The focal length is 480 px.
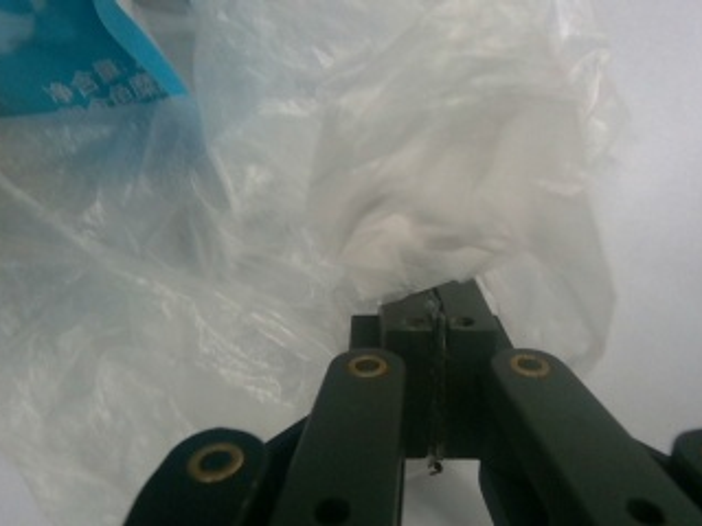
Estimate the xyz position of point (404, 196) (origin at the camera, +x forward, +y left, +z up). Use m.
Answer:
(0.113, -0.013, 0.016)

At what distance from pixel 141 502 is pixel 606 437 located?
52mm

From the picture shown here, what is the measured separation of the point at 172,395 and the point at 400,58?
0.376ft

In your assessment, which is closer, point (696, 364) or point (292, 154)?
point (696, 364)

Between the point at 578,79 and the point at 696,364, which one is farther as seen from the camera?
the point at 578,79

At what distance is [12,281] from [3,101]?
0.146 ft

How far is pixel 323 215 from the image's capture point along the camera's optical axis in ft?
0.369

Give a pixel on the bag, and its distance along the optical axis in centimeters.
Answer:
(409, 165), 11.9 centimeters

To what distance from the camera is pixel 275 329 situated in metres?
0.094

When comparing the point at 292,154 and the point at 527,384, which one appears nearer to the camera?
the point at 527,384

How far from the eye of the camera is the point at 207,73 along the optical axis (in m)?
0.148

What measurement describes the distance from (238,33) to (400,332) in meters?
0.127

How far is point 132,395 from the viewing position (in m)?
0.110

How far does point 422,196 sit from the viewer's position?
0.112 m

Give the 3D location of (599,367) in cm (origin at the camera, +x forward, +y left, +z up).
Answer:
(10.4, -5.6, -2.3)

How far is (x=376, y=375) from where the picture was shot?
0.229 ft

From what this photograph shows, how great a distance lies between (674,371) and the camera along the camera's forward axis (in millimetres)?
102

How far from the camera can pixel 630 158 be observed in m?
0.130

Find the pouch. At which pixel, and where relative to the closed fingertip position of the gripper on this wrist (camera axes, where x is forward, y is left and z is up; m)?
(58, 55), offset (-0.004, 0.080, 0.052)
